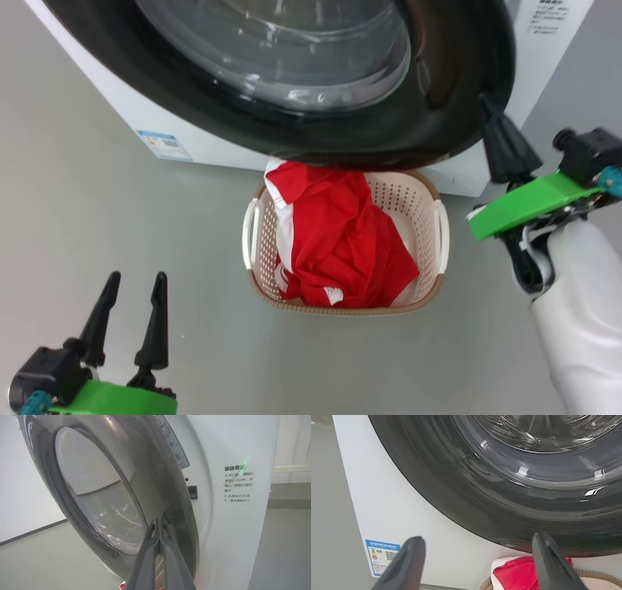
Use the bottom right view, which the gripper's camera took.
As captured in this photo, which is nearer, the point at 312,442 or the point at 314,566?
the point at 314,566

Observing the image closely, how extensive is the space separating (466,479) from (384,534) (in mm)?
210

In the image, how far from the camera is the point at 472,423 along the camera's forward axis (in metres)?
0.364

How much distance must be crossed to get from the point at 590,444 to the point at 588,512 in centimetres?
9.4

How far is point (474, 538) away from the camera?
469 mm

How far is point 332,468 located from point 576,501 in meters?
0.806

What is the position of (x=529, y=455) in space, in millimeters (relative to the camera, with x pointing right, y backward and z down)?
(91, -385, -67)

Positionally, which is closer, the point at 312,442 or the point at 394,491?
the point at 394,491

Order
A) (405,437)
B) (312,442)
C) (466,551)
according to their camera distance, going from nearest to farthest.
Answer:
(405,437) < (466,551) < (312,442)

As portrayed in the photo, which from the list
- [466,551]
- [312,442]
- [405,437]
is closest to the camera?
[405,437]

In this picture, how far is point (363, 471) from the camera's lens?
40.6 cm

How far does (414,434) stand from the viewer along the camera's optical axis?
0.333 m

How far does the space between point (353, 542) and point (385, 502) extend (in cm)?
28.9

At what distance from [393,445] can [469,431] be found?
0.100 meters

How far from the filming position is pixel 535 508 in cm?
37.6

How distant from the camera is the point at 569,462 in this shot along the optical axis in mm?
376

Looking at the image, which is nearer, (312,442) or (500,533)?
(500,533)

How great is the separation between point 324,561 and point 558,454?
55.1 centimetres

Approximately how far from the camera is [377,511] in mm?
456

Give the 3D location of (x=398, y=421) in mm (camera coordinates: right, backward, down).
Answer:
(-80, -324, -95)

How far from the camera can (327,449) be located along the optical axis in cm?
99.5

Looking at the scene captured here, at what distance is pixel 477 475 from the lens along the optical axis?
1.189 ft

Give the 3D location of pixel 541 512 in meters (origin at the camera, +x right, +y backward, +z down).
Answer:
(0.105, -0.377, 0.014)
